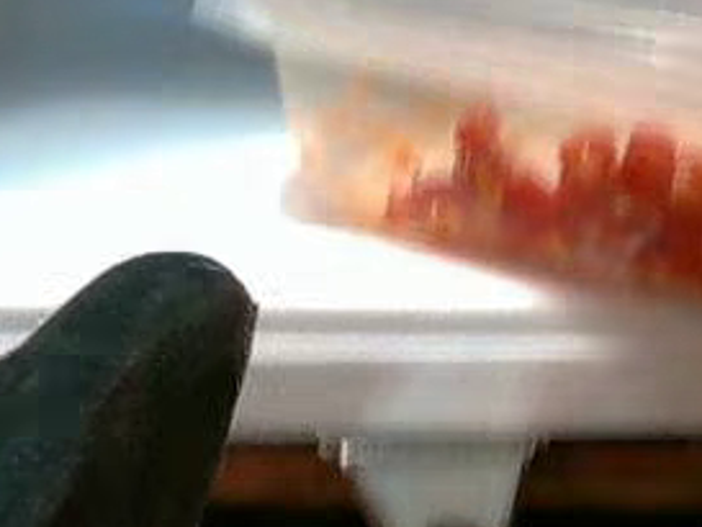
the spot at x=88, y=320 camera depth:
8.1 centimetres
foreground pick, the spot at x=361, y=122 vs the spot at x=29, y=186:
The spot at x=361, y=122
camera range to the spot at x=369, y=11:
21.5 centimetres
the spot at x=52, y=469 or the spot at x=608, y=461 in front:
The spot at x=52, y=469
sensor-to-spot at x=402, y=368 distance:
21.6 centimetres
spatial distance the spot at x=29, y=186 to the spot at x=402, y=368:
11.2 centimetres
